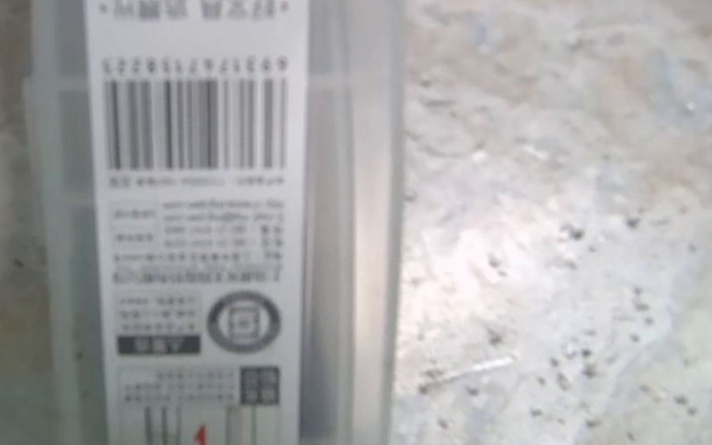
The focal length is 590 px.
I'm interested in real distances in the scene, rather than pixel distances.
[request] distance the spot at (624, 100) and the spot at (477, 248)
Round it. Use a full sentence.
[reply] The distance from the spot at (624, 100) to the spot at (477, 248) is 1 inch.
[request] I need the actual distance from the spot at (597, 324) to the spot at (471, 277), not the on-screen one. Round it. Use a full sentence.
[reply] The 3D distance between the spot at (597, 324) and the spot at (471, 277) comes to 1 inch.
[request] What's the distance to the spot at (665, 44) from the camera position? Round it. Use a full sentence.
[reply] The spot at (665, 44) is at a depth of 4 inches.
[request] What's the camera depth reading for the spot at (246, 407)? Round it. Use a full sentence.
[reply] The camera's distance to the spot at (246, 407) comes out to 3 inches.
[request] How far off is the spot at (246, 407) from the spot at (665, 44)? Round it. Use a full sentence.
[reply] In the real scene, the spot at (665, 44) and the spot at (246, 407) are separated by 3 inches, point to point.
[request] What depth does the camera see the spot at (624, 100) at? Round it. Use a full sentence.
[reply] Looking through the camera, the spot at (624, 100) is about 4 inches away.
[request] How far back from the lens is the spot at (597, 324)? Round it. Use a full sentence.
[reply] The camera's distance to the spot at (597, 324) comes out to 4 inches.
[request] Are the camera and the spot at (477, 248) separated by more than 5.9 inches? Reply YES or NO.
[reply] NO
